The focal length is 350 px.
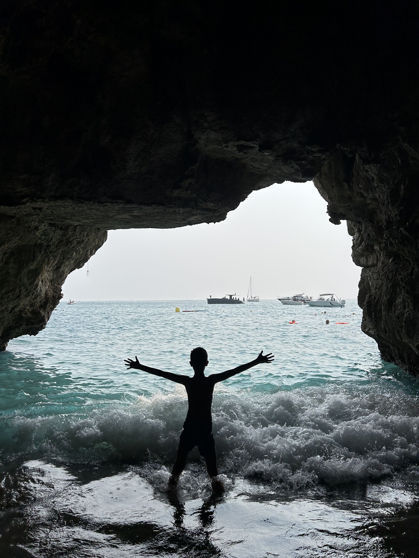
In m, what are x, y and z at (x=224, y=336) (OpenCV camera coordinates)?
(0.85, 3.20, 19.47)

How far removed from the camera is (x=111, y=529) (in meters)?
3.09

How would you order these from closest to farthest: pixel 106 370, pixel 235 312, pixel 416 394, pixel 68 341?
pixel 416 394 → pixel 106 370 → pixel 68 341 → pixel 235 312

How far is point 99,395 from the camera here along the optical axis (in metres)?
7.97

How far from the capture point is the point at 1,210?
5.05m

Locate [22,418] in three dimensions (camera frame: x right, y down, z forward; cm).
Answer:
(-311, 232, 583)

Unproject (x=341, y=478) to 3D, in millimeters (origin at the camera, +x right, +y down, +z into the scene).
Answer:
(1563, 2363, 4137)

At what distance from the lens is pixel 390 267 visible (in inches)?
286

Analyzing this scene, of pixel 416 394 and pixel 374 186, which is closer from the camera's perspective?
pixel 374 186

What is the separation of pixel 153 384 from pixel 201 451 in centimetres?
574

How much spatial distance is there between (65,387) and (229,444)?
5265 millimetres

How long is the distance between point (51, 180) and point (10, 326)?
6.92 m

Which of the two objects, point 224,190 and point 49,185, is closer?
point 49,185

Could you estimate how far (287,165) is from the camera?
5418 millimetres

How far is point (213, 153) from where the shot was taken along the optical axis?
5.42 meters

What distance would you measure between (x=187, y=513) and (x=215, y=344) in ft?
43.3

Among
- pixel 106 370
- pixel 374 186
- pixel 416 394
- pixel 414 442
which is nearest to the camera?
pixel 414 442

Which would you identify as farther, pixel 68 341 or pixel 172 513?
pixel 68 341

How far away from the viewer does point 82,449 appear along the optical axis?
4.97 metres

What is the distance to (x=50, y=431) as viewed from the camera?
17.4 feet

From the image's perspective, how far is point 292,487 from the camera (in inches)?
157

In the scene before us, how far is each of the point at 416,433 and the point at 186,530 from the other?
3804mm

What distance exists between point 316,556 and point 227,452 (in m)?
2.24
